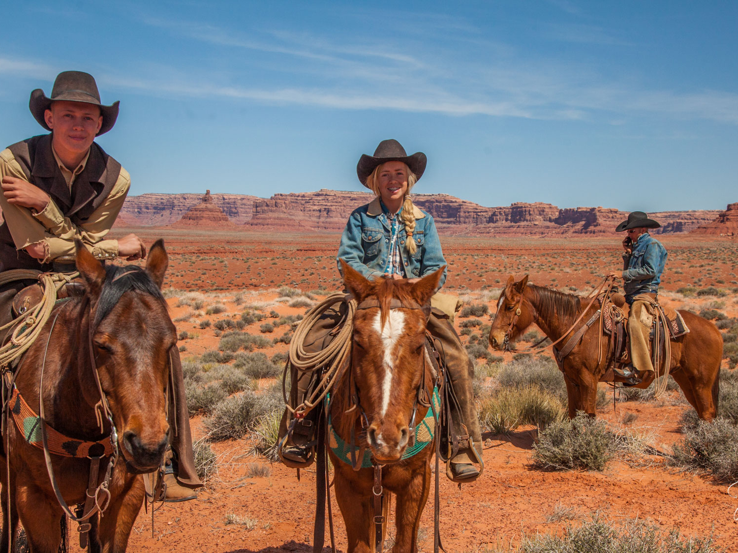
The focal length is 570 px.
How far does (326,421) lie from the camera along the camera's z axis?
12.4 feet

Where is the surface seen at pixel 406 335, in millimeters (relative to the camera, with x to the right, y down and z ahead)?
(184, 292, 2800)

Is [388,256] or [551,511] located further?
[551,511]

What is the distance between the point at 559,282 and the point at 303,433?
41329mm

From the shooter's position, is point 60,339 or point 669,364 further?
point 669,364

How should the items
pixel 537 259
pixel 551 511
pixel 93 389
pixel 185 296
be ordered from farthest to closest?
pixel 537 259 → pixel 185 296 → pixel 551 511 → pixel 93 389

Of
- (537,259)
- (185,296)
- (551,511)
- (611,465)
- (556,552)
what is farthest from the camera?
(537,259)

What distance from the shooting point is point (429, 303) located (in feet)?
10.7

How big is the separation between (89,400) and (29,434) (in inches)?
22.1

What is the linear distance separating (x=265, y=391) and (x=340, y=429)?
25.7 ft

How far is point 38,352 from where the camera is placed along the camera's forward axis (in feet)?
10.6

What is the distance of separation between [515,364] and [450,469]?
31.3 feet

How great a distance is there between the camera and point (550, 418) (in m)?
9.34

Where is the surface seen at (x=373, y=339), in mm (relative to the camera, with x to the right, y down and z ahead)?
(22, 307, 2790)

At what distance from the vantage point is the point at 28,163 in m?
3.56

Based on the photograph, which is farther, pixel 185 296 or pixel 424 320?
pixel 185 296

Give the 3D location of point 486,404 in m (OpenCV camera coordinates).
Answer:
(2.06, 2.24, 9.94)

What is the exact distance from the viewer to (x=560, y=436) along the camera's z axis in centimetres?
775

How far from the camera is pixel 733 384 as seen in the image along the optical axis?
10.6 m

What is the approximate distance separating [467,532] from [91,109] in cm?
489

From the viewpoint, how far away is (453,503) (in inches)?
250

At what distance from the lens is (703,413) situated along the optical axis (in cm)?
829

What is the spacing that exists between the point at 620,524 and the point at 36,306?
534 centimetres
